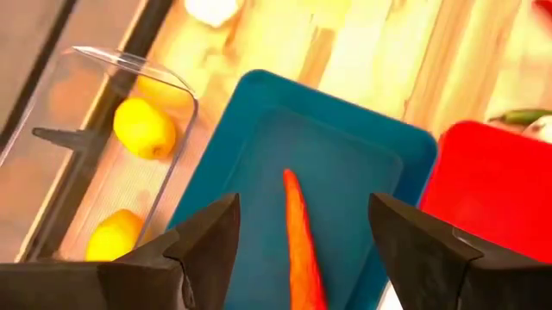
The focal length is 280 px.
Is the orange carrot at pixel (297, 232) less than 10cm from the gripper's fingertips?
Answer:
nope
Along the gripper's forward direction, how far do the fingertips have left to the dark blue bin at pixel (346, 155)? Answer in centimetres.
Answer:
Close to 18.9cm.
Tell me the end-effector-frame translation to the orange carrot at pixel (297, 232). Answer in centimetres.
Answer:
In the end effector's own frame, reaching the orange carrot at pixel (297, 232) takes a move of 0.7cm to the right, 10.5cm down and 13.3cm forward.
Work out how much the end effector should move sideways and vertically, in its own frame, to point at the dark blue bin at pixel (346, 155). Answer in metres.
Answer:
The gripper should go 0.062m to the right and 0.045m down.
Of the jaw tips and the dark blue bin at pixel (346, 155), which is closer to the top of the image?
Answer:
The dark blue bin at pixel (346, 155) is closer to the top edge than the jaw tips.
